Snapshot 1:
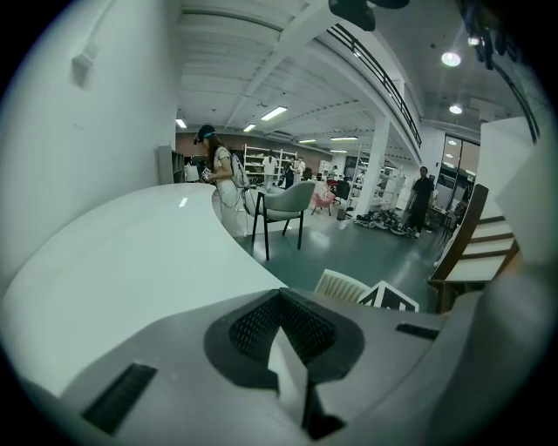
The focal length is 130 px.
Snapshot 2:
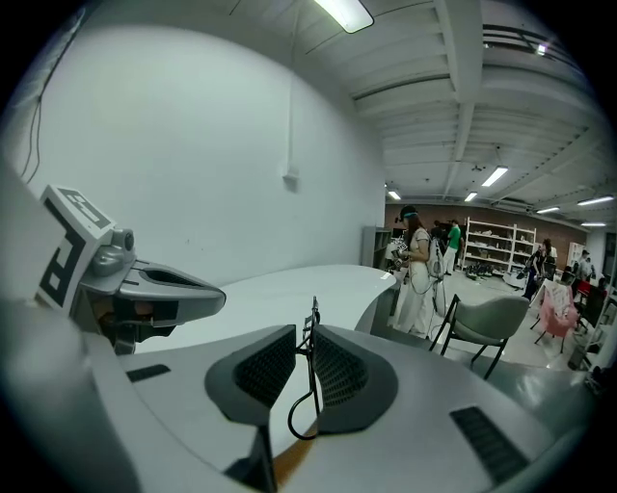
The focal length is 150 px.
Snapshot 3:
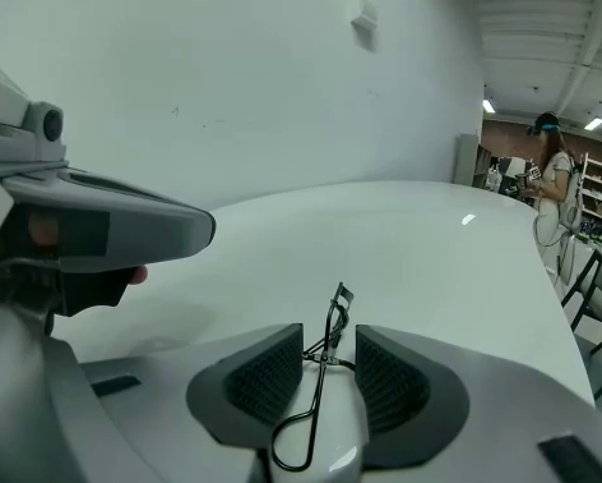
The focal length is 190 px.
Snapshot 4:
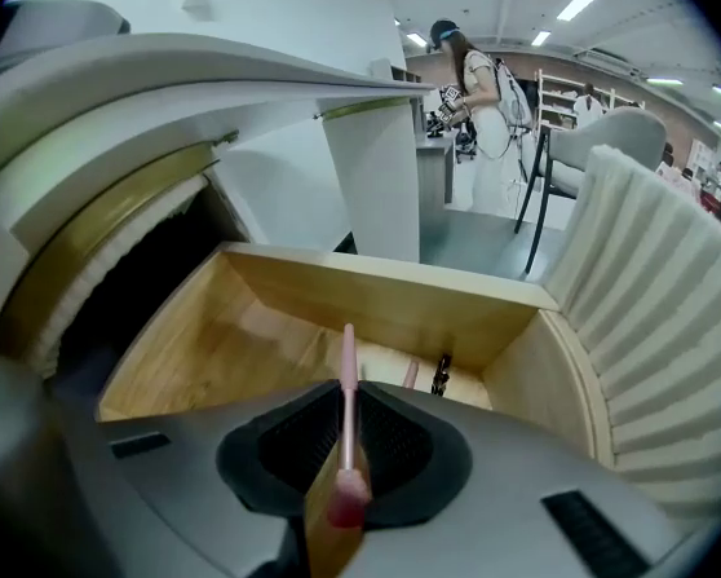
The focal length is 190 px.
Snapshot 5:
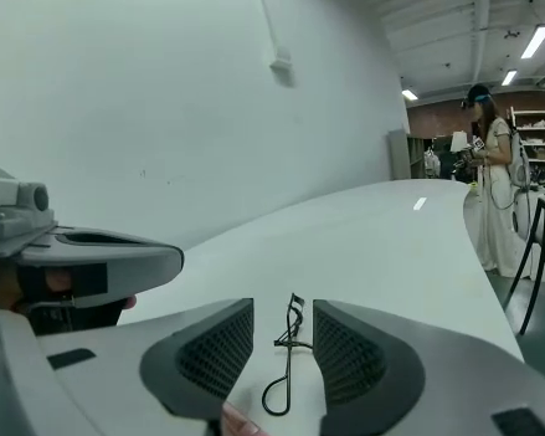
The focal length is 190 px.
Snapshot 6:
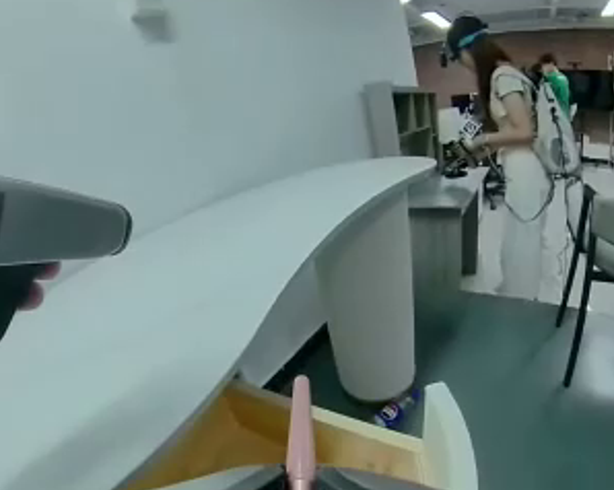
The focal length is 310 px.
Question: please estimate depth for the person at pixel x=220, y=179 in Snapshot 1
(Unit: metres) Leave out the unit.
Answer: 1.33

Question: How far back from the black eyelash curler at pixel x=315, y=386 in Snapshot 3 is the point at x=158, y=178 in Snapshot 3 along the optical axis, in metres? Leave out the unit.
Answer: 0.25

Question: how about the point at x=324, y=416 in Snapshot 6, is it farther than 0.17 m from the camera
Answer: yep

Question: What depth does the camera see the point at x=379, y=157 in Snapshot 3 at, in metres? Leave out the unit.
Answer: 0.65

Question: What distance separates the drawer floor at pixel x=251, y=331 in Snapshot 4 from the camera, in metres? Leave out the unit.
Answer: 0.21

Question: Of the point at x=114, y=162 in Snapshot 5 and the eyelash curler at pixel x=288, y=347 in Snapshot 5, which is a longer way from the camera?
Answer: point at x=114, y=162 in Snapshot 5

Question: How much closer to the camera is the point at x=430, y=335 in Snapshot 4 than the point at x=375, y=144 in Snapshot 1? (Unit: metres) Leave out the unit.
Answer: 2.05

